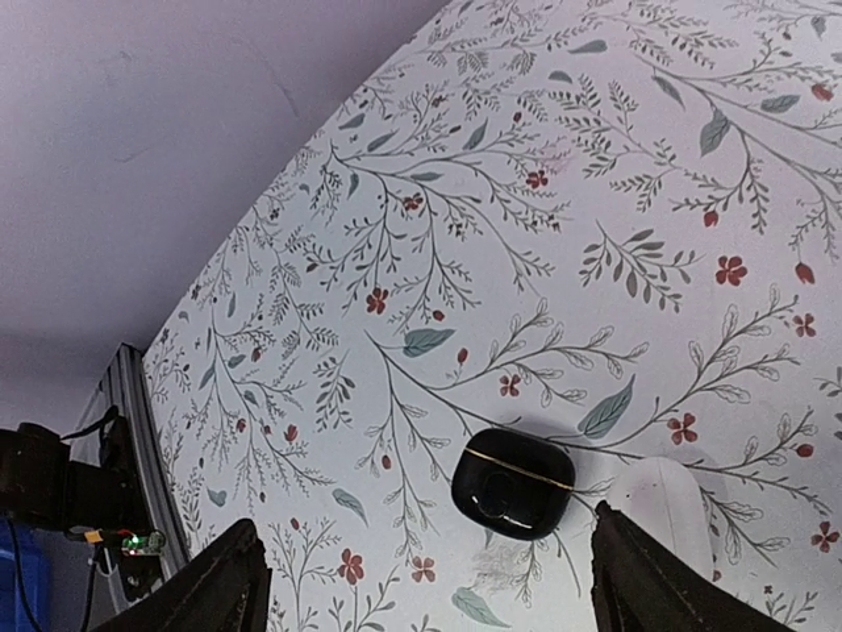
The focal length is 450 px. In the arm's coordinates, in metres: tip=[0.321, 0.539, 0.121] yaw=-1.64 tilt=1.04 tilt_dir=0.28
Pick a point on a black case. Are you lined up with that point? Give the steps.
Black case: pixel (513, 483)
Where the gripper would land if it went straight down: (543, 534)
Error right in the picture ~ -0.009 m
Error up in the picture ~ 0.023 m
Picture right, in the arm's axes = (cos(yaw), sin(yaw)) = (cos(-1.64), sin(-1.64)) = (-0.069, -0.998)
Picture up, in the arm's axes = (-sin(yaw), cos(yaw)) = (0.998, -0.069)
Move = error right * picture right + error up * picture up = -0.009 * (-0.069, -0.998) + 0.023 * (0.998, -0.069) = (0.024, 0.007) m
New position = tip + move = (0.321, 0.539) + (0.024, 0.007) = (0.345, 0.546) m
Length of the move = sqrt(0.024**2 + 0.007**2) = 0.025 m
Lined up (within 0.02 m)? 0.025 >= 0.02, so no
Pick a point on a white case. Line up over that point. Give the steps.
White case: pixel (668, 507)
Where the gripper would land if it went straight down: (543, 534)
Error right in the picture ~ 0.053 m
Error up in the picture ~ 0.004 m
Picture right, in the arm's axes = (cos(yaw), sin(yaw)) = (cos(-1.64), sin(-1.64)) = (-0.069, -0.998)
Picture up, in the arm's axes = (-sin(yaw), cos(yaw)) = (0.998, -0.069)
Move = error right * picture right + error up * picture up = 0.053 * (-0.069, -0.998) + 0.004 * (0.998, -0.069) = (0.000, -0.053) m
New position = tip + move = (0.321, 0.539) + (0.000, -0.053) = (0.321, 0.486) m
Length of the move = sqrt(0.000**2 + (-0.053)**2) = 0.053 m
Already lined up (within 0.02 m)? 0.053 >= 0.02, so no
